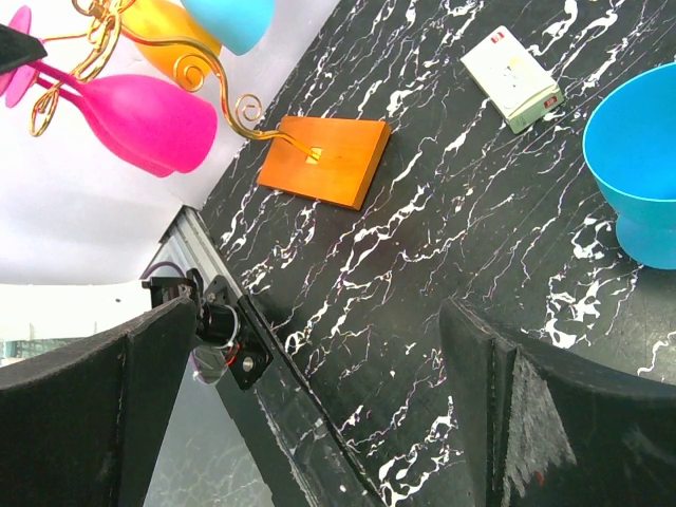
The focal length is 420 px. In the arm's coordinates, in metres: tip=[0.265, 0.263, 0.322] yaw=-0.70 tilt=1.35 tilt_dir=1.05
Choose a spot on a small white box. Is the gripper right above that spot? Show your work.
Small white box: pixel (520, 87)
Going straight down, the gripper lands at: (529, 380)
Offset right in the picture ~ 0.053 m, after correcting for the viewing angle (in raw pixels, the point is left of the landing spot)
Offset up in the picture ~ 0.277 m
Picture right, in the arm's axes = (cos(yaw), sin(yaw)) = (cos(-0.70), sin(-0.70)) = (0.765, -0.644)
Picture up, in the arm's axes = (-sin(yaw), cos(yaw)) = (0.644, 0.765)
Move = offset right * picture right + offset up * picture up = 0.053 * (0.765, -0.644) + 0.277 * (0.644, 0.765) = (0.219, 0.178) m
Goal = tip + move = (0.265, 0.263) + (0.219, 0.178) = (0.484, 0.441) m
Length of the move = sqrt(0.219**2 + 0.178**2) = 0.282 m
Lined up (within 0.02 m)? 0.282 >= 0.02, so no
